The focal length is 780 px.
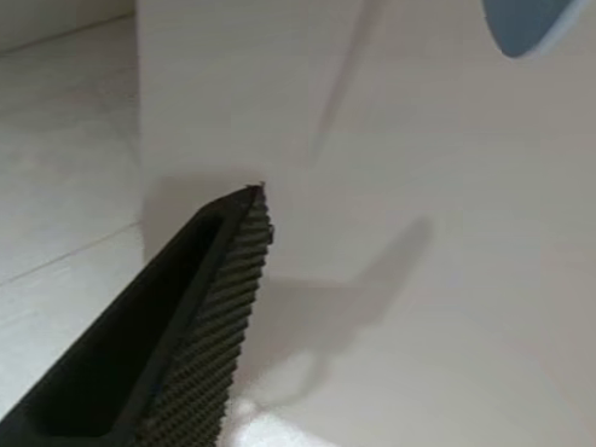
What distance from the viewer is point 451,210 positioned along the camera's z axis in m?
0.345

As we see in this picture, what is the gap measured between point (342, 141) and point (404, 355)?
0.231 m

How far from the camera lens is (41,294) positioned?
94.0cm

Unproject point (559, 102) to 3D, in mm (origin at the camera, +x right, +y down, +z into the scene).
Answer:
(87, -41, 252)

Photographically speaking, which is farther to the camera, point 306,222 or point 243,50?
point 306,222

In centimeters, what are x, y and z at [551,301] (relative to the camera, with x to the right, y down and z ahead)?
(12.4, 3.8, 36.6)

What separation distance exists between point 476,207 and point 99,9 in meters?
0.819

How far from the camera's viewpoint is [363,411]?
0.710m

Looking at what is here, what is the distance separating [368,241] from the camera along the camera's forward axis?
0.413 metres

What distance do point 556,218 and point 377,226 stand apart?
0.351 feet

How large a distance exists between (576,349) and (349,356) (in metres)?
0.227

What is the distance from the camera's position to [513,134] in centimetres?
27.9

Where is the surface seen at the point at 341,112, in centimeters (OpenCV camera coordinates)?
(1.9, -4.5, 32.7)

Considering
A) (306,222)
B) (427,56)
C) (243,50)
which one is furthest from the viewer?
(306,222)

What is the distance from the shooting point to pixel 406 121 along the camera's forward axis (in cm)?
30.8

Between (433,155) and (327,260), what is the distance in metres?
0.153

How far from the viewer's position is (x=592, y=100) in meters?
0.244

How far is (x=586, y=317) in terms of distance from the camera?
36.1 cm

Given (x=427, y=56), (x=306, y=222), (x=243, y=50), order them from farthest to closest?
(x=306, y=222)
(x=243, y=50)
(x=427, y=56)

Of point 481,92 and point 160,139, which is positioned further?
point 160,139

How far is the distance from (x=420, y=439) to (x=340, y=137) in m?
0.433

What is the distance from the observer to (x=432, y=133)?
0.305 metres
